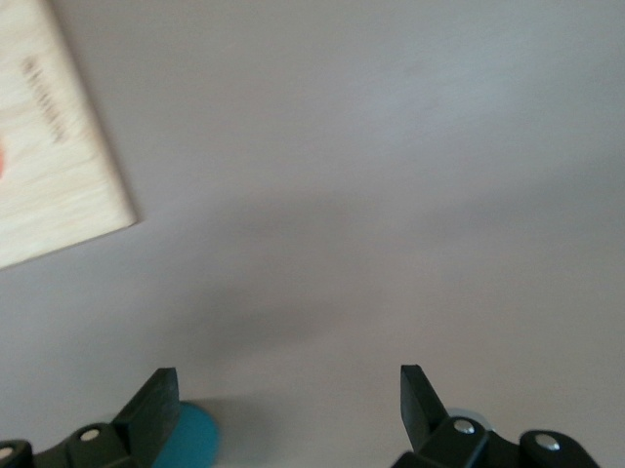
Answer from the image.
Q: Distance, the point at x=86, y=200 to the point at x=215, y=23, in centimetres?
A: Best guess: 19.2 centimetres.
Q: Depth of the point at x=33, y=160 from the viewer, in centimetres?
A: Maybe 33.2 centimetres.
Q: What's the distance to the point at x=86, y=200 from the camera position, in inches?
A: Roughly 13.3 inches.
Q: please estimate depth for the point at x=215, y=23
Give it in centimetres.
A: Roughly 31.2 centimetres from the viewpoint.
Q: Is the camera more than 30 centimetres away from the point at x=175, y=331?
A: Yes
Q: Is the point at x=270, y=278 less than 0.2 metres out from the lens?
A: No
